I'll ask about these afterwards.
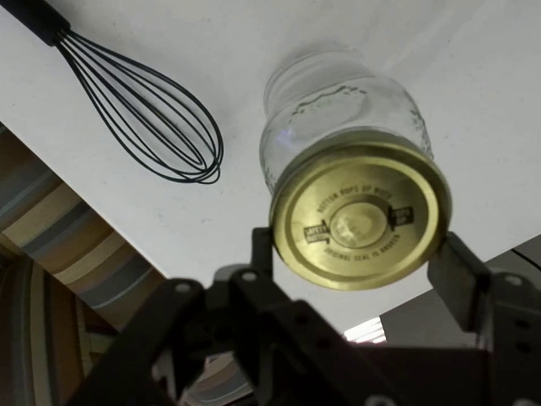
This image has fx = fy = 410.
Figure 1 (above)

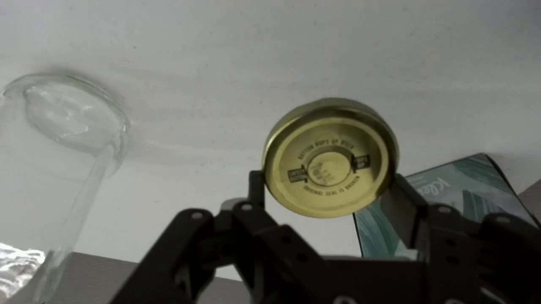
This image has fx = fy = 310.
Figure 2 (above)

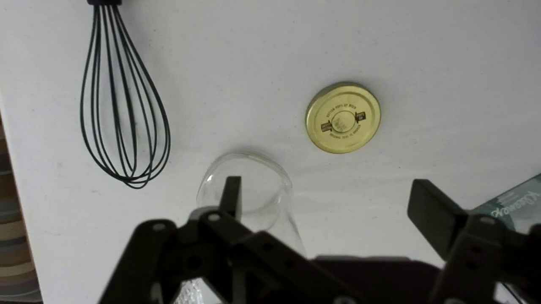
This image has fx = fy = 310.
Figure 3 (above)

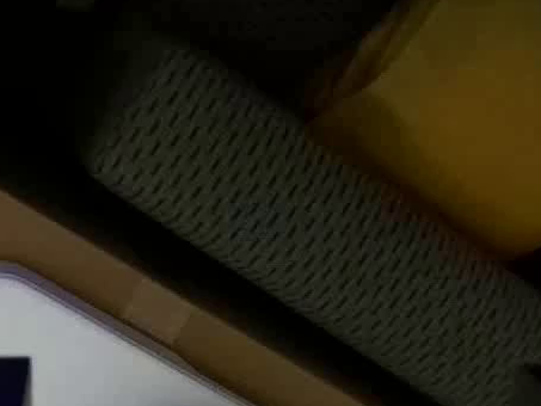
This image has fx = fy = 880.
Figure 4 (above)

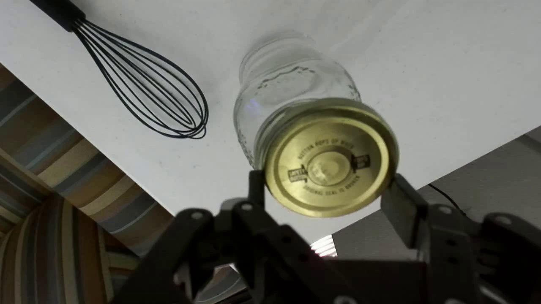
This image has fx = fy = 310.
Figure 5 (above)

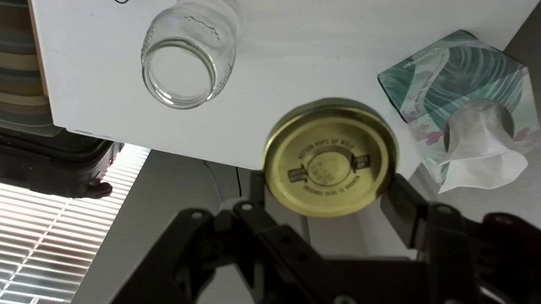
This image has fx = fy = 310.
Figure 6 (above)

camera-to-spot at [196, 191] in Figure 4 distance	0.673 meters
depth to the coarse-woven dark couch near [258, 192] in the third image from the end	0.688 meters
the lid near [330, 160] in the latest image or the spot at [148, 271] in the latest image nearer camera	the spot at [148, 271] in the latest image
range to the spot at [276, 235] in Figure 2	0.096 meters
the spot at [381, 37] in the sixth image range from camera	0.405 meters
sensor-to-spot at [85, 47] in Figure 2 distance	0.200 meters
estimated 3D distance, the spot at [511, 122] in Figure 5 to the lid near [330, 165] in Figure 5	0.326 meters
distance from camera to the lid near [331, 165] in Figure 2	0.159 meters
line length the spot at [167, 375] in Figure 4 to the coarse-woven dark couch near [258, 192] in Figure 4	0.158 meters
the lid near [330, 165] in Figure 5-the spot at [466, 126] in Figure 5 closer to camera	the lid near [330, 165] in Figure 5
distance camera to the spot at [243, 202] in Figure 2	0.124 meters
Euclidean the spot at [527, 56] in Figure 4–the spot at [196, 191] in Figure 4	0.278 meters
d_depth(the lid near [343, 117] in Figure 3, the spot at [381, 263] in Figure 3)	0.182 meters
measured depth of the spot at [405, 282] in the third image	0.087 meters
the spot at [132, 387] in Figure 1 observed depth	0.080 meters
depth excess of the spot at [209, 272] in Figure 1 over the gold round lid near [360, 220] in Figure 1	0.252 meters
